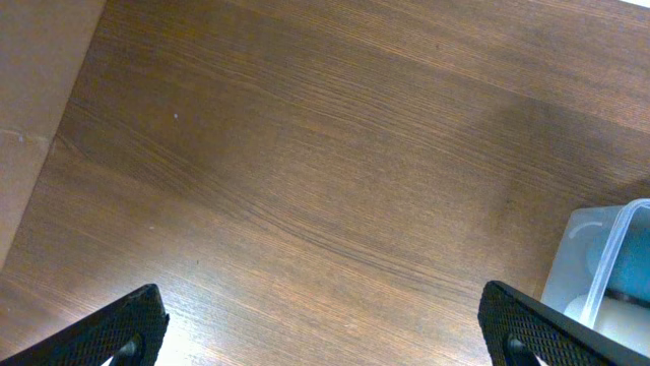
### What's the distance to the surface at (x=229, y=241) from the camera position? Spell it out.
Forty-four centimetres.

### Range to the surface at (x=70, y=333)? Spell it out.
Seven centimetres.

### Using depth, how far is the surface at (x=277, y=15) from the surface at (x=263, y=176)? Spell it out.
Twenty-two centimetres.

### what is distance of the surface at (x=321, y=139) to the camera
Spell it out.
Forty-four centimetres.

